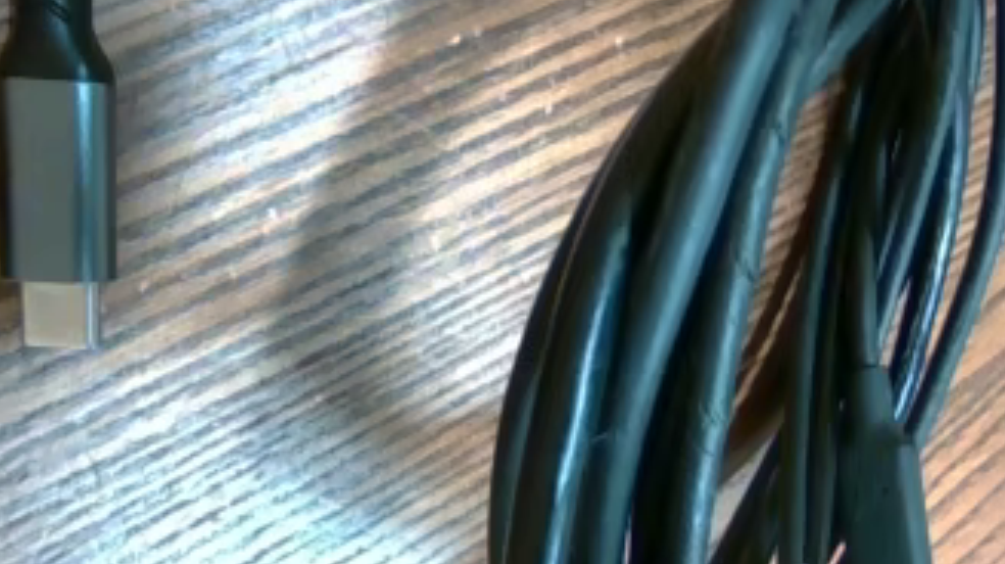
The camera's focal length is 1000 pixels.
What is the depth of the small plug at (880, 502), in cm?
15.2
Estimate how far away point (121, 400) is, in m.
0.118
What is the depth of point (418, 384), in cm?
13.6
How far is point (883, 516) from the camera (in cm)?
14.8
